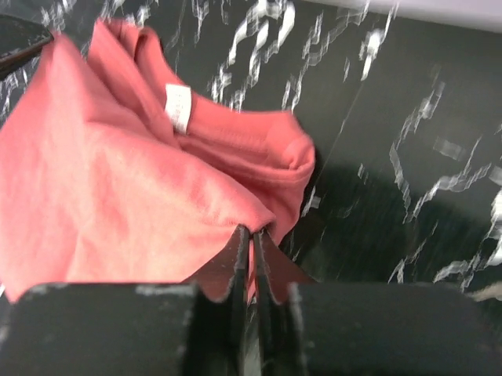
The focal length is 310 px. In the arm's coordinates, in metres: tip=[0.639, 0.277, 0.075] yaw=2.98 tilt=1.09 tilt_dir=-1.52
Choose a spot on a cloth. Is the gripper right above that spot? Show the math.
Cloth: at (114, 196)
Where the gripper would land: (282, 234)
Gap right in the image ≈ -0.102 m
Gap up in the image ≈ 0.026 m
Image right, in the arm's axes = (cos(yaw), sin(yaw)) = (cos(2.98), sin(2.98)) = (-0.987, 0.161)
Image up, in the arm's axes = (-sin(yaw), cos(yaw)) = (-0.161, -0.987)
Move = gap right · image right + gap up · image up = -0.102 · (-0.987, 0.161) + 0.026 · (-0.161, -0.987) = (0.096, -0.042) m
New position = tip + move = (0.639, 0.277) + (0.096, -0.042) = (0.735, 0.235) m
Distance to move = √(0.096² + (-0.042)²) = 0.105 m
Lined up (within 0.02 m)? 0.105 ≥ 0.02, so no
